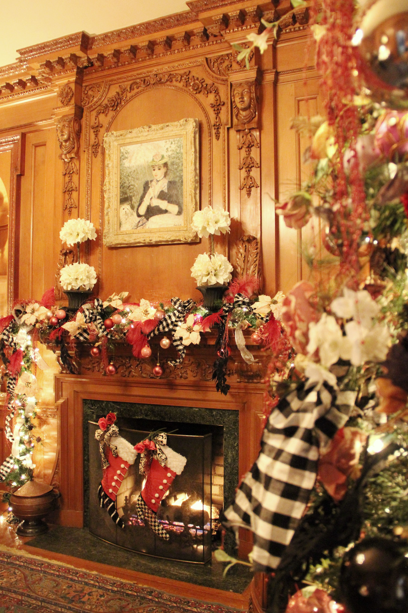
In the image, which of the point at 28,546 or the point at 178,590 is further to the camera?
the point at 28,546

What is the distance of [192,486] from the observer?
310 centimetres

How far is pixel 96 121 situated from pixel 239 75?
4.08ft

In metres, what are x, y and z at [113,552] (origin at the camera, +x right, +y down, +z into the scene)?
(-0.64, 1.73, 3.26)

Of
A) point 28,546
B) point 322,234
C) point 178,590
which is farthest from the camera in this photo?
point 28,546

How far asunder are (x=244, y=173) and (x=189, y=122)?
580 mm

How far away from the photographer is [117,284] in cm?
361

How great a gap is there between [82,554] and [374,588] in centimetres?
306

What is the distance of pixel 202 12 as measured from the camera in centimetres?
315

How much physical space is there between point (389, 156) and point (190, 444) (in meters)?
2.64

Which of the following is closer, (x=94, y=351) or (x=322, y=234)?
(x=322, y=234)

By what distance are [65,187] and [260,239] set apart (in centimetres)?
172

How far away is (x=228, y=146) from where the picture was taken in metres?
3.32

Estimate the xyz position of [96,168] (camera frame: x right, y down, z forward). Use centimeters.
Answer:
(-86, -111, 372)

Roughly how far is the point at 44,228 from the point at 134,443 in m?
2.02

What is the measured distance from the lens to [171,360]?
10.6 ft

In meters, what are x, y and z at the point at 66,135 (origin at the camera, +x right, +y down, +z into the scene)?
(-1.12, -1.39, 3.76)

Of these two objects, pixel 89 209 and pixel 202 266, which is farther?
pixel 89 209

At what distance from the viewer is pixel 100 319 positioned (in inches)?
127

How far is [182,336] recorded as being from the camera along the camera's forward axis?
294 centimetres

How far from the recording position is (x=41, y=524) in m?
3.55

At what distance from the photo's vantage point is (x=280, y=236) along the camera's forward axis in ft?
10.4

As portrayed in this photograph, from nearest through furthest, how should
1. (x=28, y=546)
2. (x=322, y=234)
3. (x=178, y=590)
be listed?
(x=322, y=234) → (x=178, y=590) → (x=28, y=546)
